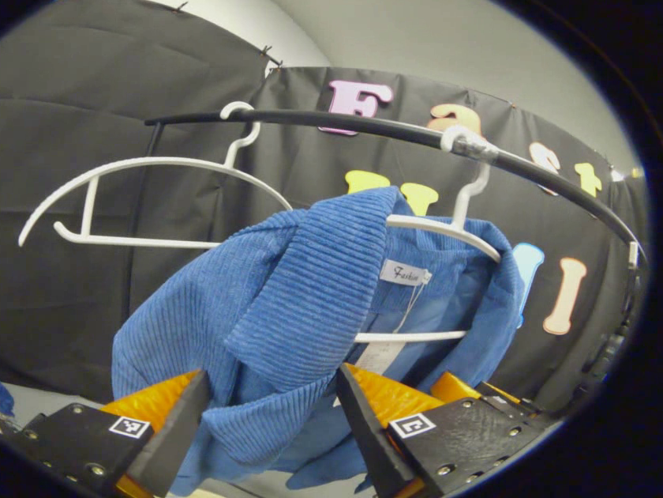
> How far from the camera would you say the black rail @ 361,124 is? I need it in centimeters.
20.2 centimeters
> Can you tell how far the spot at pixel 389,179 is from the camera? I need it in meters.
0.876 meters
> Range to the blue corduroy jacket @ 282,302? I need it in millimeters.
106 millimeters
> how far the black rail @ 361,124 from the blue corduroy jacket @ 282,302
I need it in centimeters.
18.7 centimeters
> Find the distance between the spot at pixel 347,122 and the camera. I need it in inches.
8.0 inches
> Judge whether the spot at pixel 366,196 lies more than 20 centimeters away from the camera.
no
